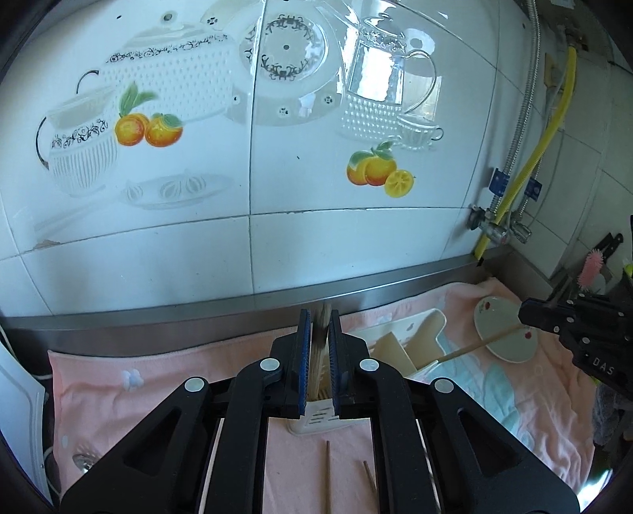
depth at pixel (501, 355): 350 millimeters
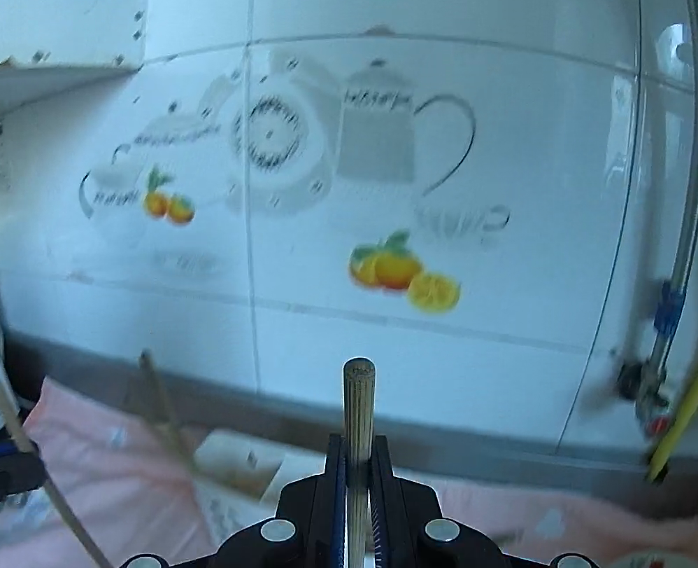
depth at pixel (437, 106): 317 millimeters
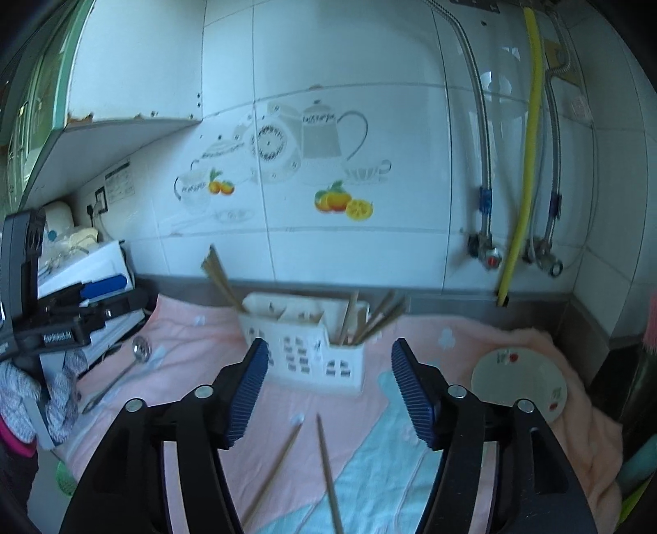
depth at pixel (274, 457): 277 millimeters
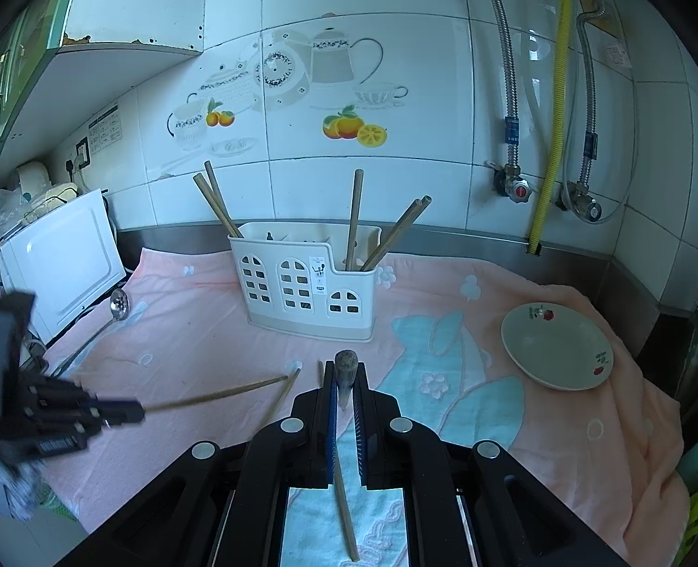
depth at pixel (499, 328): 378 millimeters
